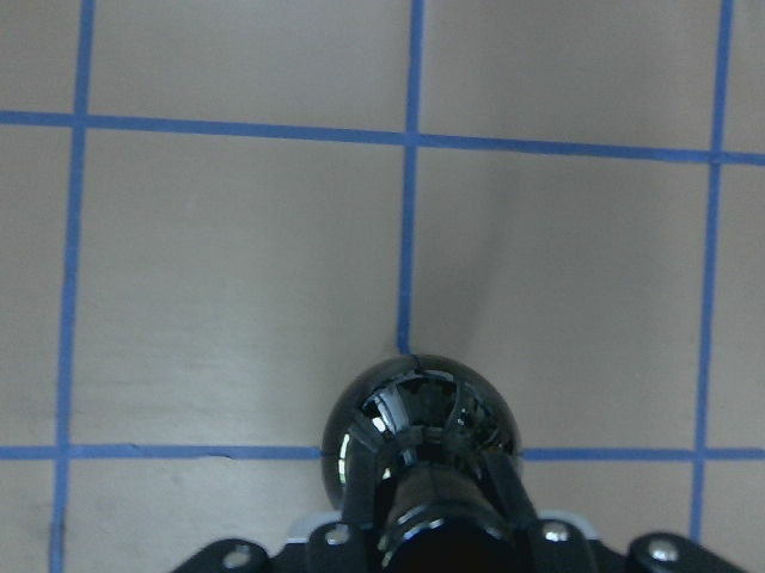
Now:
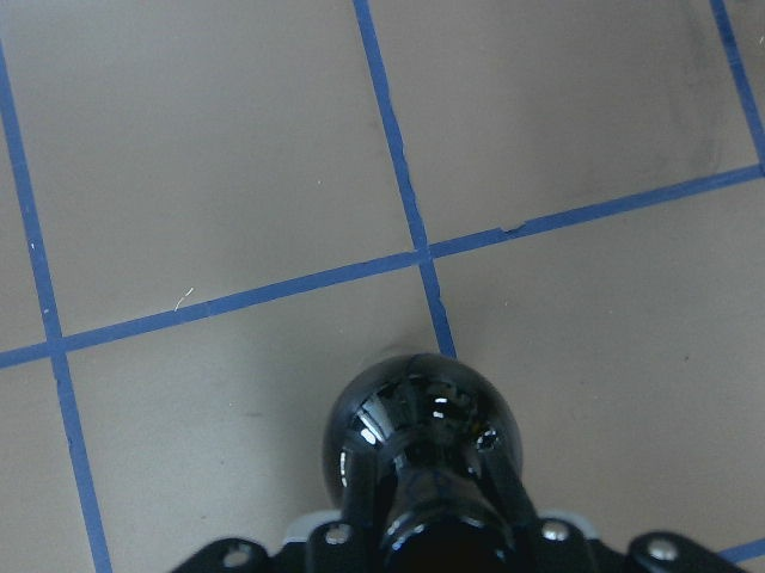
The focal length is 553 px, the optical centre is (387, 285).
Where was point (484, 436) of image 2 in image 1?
moved
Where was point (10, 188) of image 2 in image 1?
[392, 311]
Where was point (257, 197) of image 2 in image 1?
[586, 373]
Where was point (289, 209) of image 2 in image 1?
[609, 390]
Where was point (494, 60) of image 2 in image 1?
out of view
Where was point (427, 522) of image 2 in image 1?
moved
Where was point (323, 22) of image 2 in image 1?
[676, 240]
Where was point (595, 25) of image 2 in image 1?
out of view
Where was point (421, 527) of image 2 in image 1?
moved
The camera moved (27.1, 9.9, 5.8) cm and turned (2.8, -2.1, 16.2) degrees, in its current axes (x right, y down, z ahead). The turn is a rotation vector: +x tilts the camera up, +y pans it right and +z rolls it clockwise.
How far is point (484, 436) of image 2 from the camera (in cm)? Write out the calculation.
Match in image 1: it moved, so can't triangulate
Estimated depth ~ 19.3 cm
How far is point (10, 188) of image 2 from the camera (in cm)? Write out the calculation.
Match in image 1: (392, 311)
Lens distortion: small
With the camera's turn undone = (392, 311) rotated by (-2.8, 2.1, -16.2) degrees = (423, 333)
Parallax in x = 423 - 10 = 413 px
Pixels from centre = 423 - 387 = 36 px
Depth = (focal length * move right - pixels from centre * move ahead) / parallax = (553 * 27.1 - 36 * 5.8) / 413 = (14986.3 - 208.8) / 413 = 14777.5 / 413 = 35.8 cm
